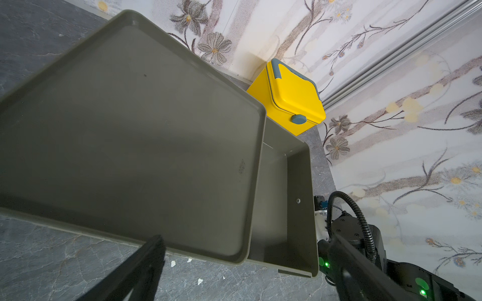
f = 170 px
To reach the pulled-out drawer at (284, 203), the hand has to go right.
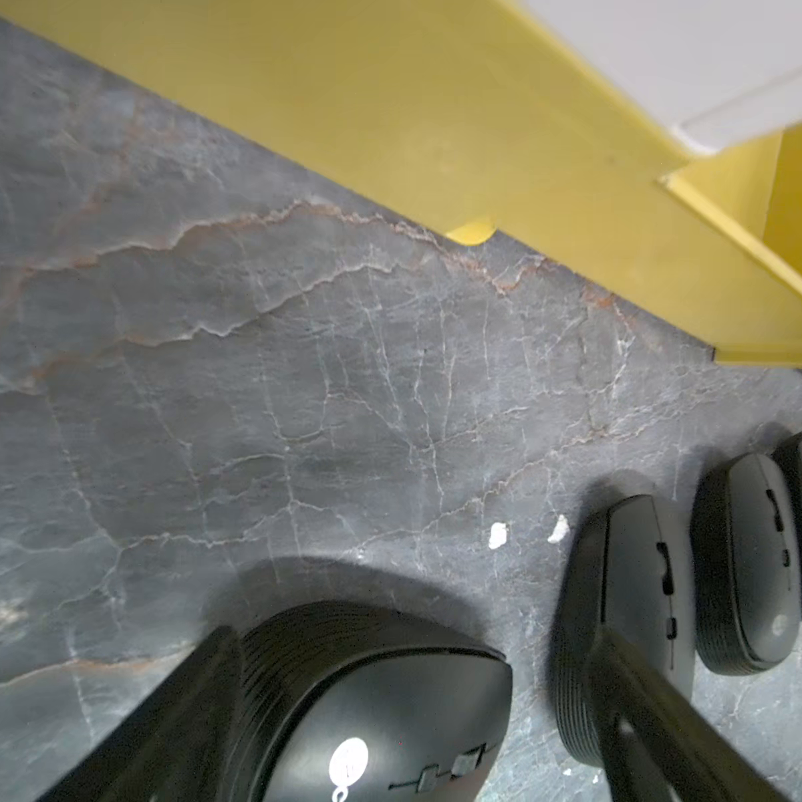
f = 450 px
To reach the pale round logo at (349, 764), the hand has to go left.
